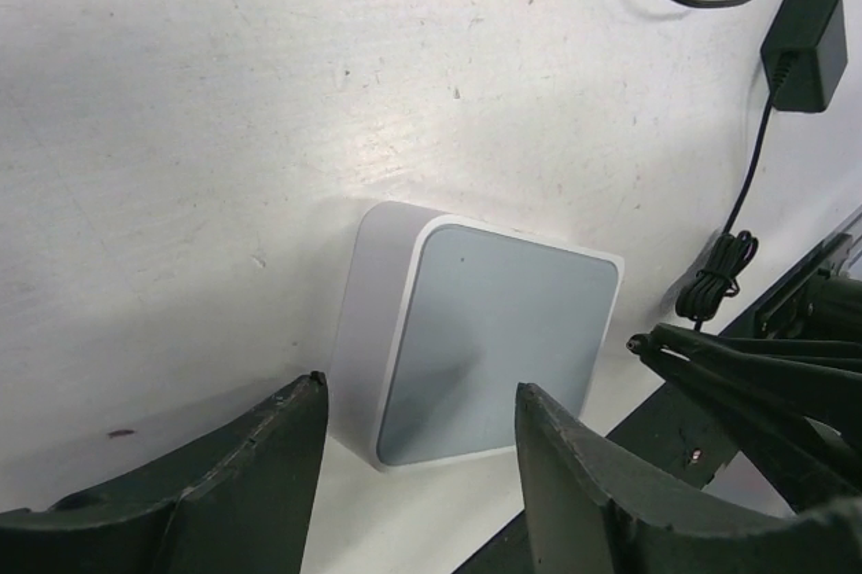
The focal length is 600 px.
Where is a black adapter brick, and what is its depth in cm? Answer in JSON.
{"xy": [803, 48], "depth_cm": 27.9}
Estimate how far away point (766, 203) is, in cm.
35.9
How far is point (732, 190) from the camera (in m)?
0.316
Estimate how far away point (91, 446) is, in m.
0.122
